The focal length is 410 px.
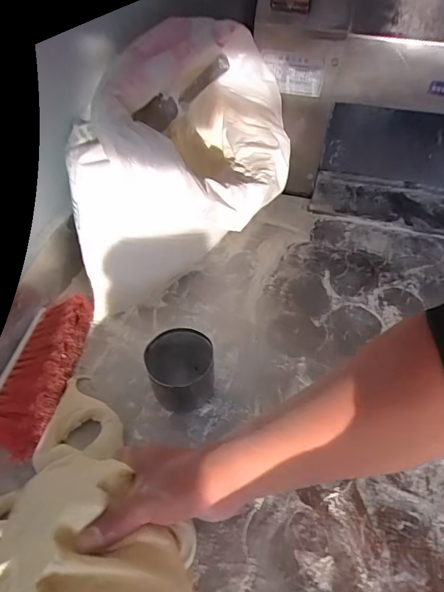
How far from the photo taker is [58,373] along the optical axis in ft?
1.644

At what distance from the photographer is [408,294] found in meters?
0.625

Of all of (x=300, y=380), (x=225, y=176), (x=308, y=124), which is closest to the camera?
(x=300, y=380)

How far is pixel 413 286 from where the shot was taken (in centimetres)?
63.7

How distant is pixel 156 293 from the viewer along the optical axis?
2.054ft

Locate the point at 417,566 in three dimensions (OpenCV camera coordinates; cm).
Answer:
(19.0, 26.3, 39.5)

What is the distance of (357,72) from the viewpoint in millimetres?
673

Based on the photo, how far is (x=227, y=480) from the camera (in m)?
0.335

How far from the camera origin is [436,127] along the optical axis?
827mm

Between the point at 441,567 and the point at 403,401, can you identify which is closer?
the point at 403,401

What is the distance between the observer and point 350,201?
78.7cm

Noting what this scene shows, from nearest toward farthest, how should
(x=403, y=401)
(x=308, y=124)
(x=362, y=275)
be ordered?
(x=403, y=401) < (x=362, y=275) < (x=308, y=124)

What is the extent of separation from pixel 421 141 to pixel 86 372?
0.796m

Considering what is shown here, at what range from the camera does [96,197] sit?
52.9 cm

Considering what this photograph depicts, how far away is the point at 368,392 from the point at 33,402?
14.53 inches

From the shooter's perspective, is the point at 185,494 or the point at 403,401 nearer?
the point at 403,401

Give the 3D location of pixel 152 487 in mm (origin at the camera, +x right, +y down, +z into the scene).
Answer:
(-58, 161, 342)

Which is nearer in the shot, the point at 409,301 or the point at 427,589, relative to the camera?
the point at 427,589

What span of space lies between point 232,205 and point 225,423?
275 mm

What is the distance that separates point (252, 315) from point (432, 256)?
34.0 cm

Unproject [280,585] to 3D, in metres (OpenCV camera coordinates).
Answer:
(0.056, 0.276, 0.387)

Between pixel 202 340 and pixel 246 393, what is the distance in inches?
3.56

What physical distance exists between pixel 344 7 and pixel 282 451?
56.7 cm
